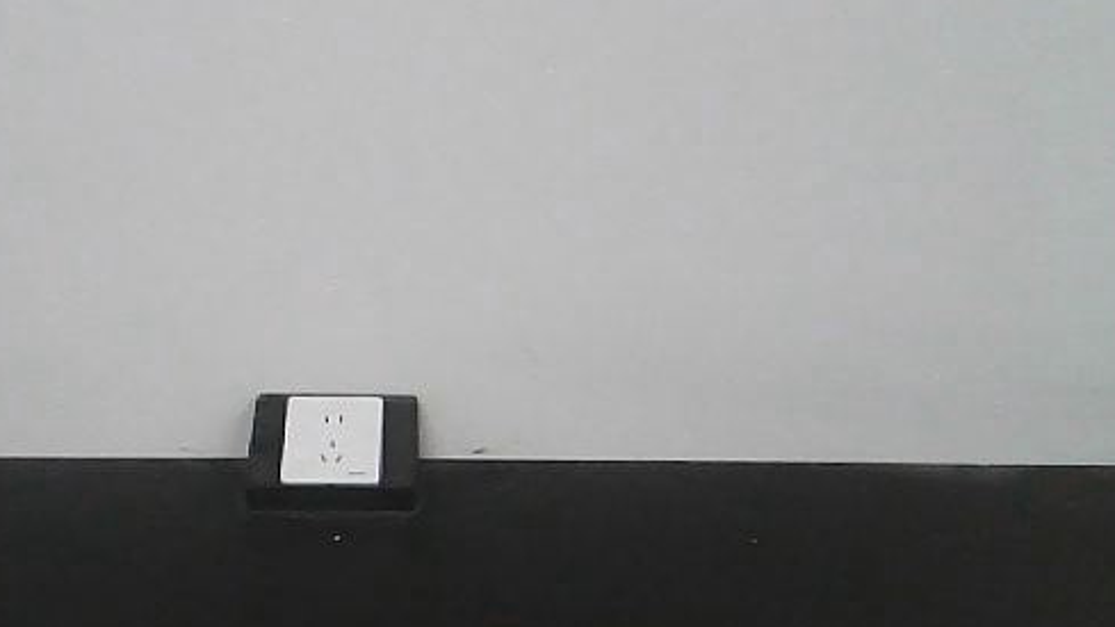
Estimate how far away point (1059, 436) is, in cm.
103.7
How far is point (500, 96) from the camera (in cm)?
91.2
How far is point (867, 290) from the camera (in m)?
0.988
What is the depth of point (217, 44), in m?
0.896
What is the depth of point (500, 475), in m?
1.032
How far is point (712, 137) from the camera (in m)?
0.924
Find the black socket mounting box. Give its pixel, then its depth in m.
(306, 452), 0.970 m
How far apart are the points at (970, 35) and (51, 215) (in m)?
0.767
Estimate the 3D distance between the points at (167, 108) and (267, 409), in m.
0.276
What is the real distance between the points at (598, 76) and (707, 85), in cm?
8.9
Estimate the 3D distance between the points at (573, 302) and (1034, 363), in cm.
42.1
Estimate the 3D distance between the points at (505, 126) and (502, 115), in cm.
0.9
